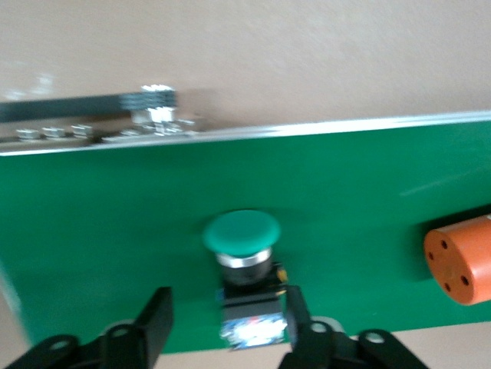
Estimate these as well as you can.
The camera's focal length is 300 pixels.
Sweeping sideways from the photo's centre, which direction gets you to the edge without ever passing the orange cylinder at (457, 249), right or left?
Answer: left
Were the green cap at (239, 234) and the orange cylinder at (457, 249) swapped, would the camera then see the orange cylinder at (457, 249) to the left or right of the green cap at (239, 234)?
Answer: left
